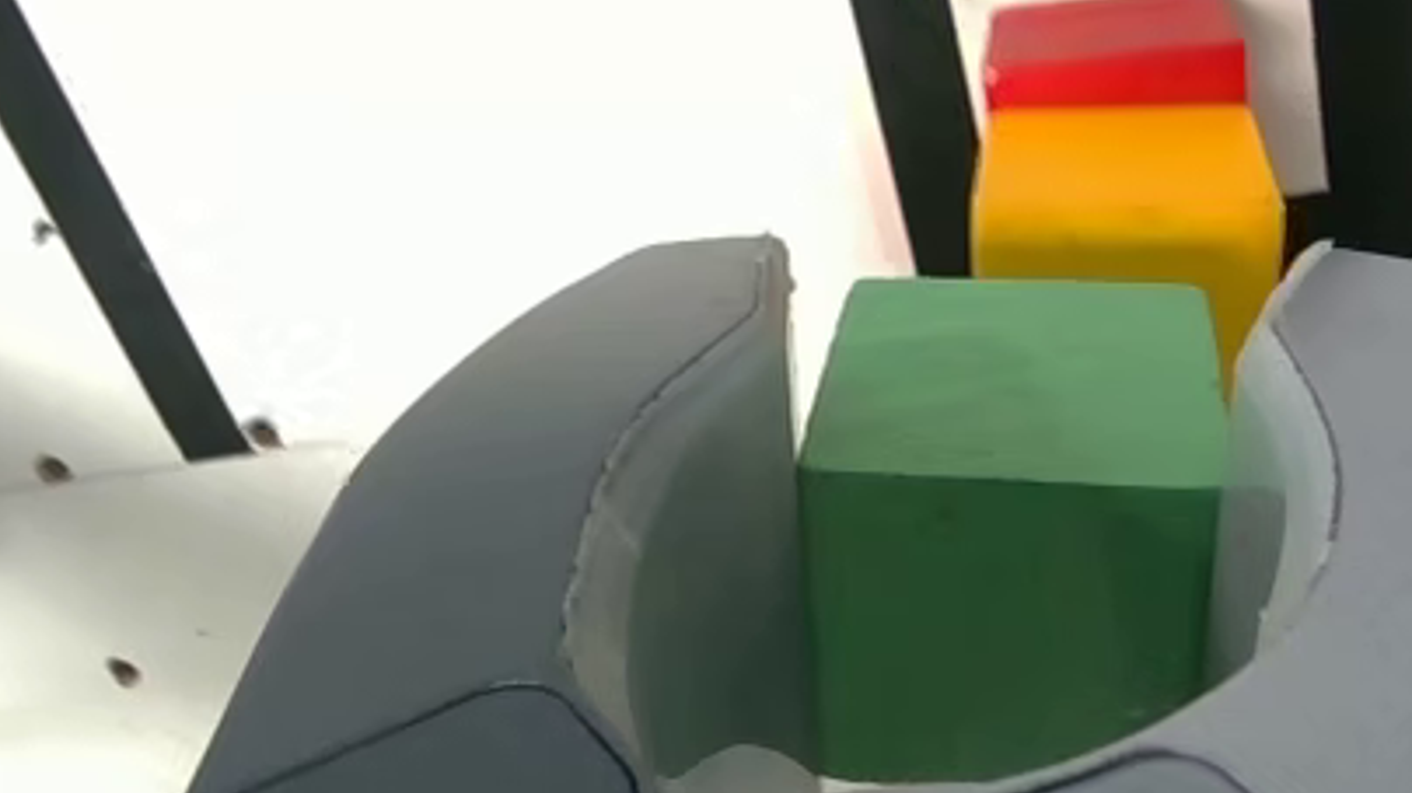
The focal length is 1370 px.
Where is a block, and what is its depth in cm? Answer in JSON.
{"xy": [1158, 43], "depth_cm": 21.2}
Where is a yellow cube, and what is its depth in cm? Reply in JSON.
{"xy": [1095, 190], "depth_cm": 18.9}
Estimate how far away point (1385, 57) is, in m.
0.241
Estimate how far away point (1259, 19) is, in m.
0.242
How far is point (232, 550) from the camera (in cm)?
34.8
